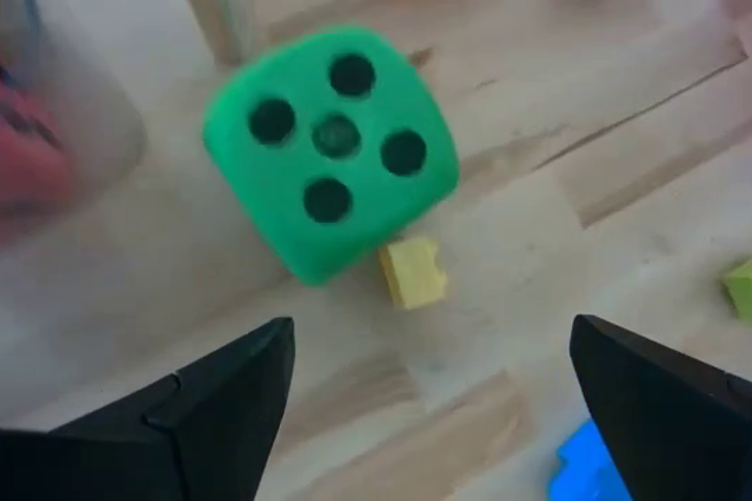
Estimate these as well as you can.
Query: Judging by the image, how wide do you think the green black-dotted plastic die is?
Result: 7.8cm
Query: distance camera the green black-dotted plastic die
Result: 15.8cm
